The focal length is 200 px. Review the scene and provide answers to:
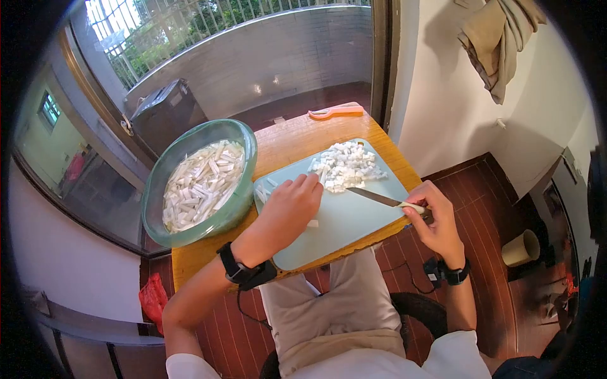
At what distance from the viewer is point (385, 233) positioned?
333 mm

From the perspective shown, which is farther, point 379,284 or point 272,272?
point 379,284

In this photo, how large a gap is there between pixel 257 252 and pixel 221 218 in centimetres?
9.4

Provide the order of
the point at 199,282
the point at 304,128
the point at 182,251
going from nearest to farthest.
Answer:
the point at 199,282
the point at 182,251
the point at 304,128

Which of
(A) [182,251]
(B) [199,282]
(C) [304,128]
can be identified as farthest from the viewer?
(C) [304,128]

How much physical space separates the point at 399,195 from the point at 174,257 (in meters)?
0.521

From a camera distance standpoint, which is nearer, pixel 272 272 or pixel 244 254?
pixel 244 254

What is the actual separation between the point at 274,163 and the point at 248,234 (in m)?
0.226

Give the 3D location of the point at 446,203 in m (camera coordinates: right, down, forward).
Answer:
(0.218, 0.012, 0.248)

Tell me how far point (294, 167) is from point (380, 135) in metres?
0.232

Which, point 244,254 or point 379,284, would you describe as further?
point 379,284

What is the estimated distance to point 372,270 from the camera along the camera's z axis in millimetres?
534

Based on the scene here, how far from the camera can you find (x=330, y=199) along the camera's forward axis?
1.237ft

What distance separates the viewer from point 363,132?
46.3cm

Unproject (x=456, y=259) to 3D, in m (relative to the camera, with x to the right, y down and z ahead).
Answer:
(0.260, 0.111, 0.252)

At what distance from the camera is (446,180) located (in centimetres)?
122.8

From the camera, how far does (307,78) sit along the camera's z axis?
5.970 feet

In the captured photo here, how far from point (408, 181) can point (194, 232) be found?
0.424 meters

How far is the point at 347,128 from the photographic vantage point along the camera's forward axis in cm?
48.0

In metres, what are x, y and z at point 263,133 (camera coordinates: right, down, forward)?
(-0.122, -0.174, 0.517)

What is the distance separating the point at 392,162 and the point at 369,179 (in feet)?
0.250

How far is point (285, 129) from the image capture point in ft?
1.668

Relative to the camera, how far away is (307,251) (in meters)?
0.354
